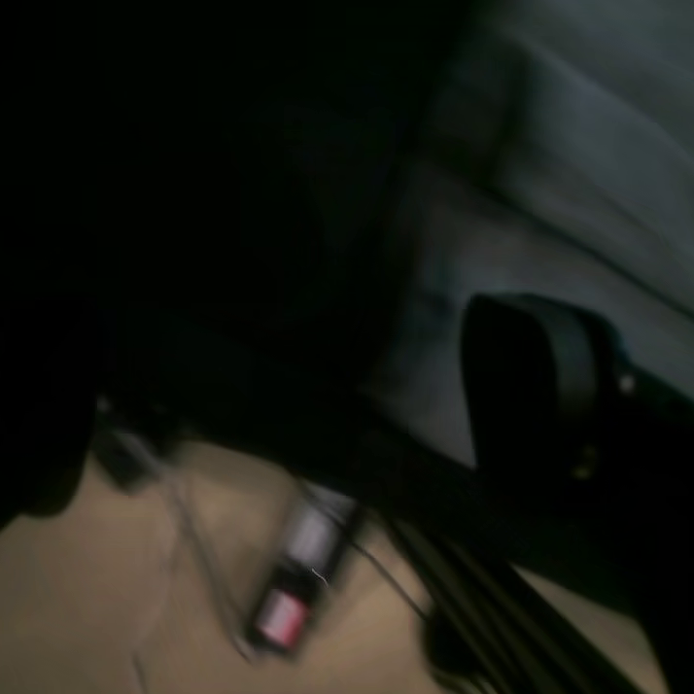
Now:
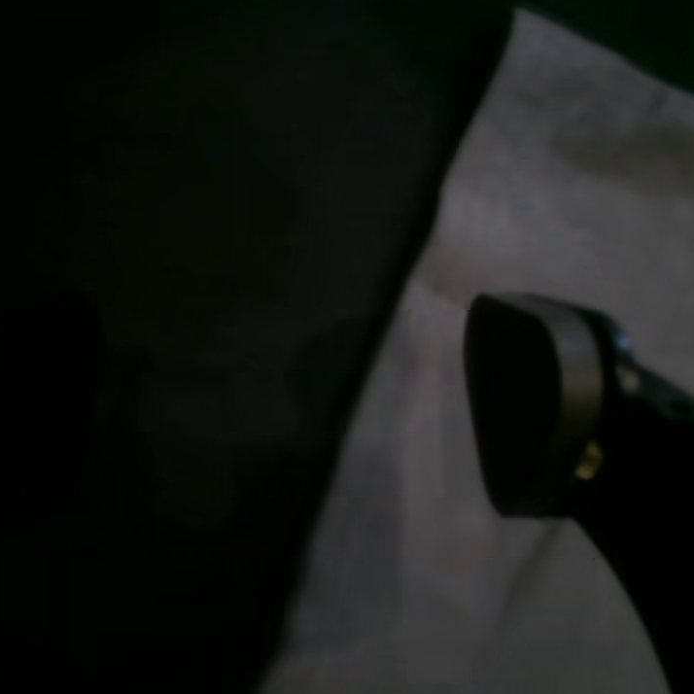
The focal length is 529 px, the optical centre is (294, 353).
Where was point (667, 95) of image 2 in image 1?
out of view
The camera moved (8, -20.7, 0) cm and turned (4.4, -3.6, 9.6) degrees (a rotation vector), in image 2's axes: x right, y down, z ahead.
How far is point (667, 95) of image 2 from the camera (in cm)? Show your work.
In image 1: out of view, so can't triangulate
Depth ≈ 14.8 cm
